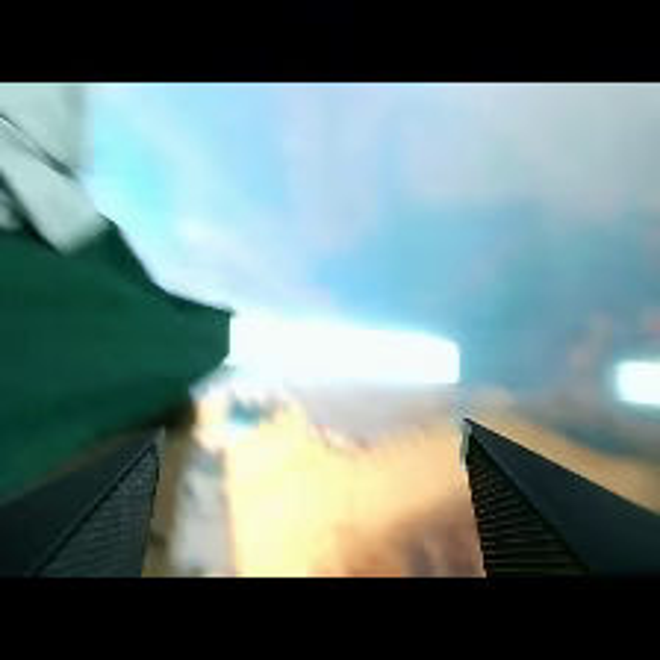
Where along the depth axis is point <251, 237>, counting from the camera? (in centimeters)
46.2
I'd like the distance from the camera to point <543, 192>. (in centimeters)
55.7
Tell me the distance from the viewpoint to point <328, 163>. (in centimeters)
48.9
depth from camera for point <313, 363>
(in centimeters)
46.8
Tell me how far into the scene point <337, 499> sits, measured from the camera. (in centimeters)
46.4
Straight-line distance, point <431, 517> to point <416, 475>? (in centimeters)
3.1
